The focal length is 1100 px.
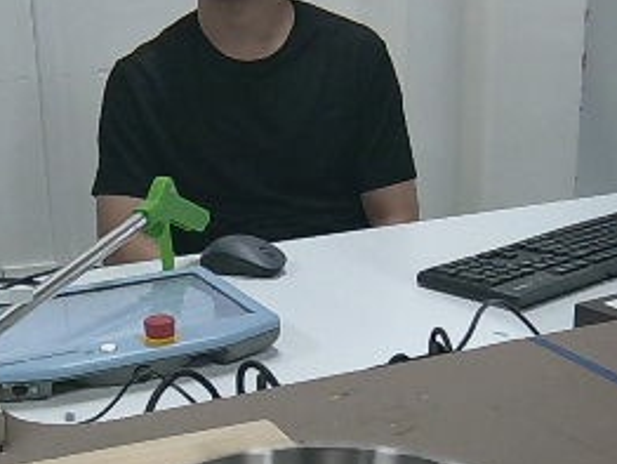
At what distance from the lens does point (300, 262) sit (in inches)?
52.92

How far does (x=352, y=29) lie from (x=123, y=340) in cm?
85.9

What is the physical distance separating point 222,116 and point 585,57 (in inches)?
40.39

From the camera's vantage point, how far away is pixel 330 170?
66.01 inches

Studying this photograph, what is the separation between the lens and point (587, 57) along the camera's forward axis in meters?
2.374

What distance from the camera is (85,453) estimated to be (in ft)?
1.791

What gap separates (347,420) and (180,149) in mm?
1086

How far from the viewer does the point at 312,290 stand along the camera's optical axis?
4.017ft

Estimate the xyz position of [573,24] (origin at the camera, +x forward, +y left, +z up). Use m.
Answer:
(2.388, -0.553, 0.431)

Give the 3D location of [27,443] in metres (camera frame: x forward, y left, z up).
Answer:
(0.578, 0.152, -0.114)

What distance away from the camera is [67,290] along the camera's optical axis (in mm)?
1125

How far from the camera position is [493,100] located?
251.4 centimetres

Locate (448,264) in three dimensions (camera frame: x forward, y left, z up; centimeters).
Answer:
(126.0, -15.9, -3.8)

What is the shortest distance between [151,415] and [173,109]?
1.082 m

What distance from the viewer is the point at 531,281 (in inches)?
46.79

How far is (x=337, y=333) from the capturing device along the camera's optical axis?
1091 mm
